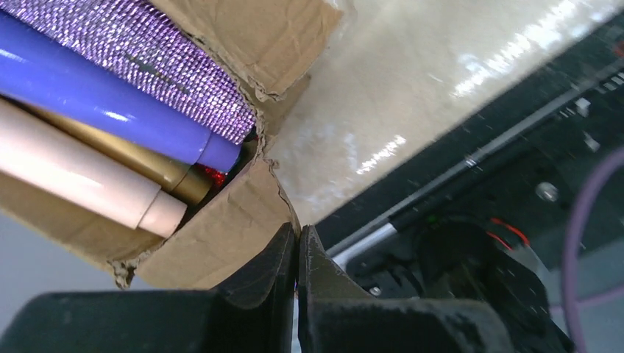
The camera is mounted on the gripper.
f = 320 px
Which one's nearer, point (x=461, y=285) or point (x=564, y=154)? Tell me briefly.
Point (x=461, y=285) is the nearer one.
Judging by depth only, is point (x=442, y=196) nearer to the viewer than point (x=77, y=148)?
No.
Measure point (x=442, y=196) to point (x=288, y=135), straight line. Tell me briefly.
It comes to 14.3 centimeters.
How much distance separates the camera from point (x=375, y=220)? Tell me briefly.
About 29.8 centimeters from the camera.
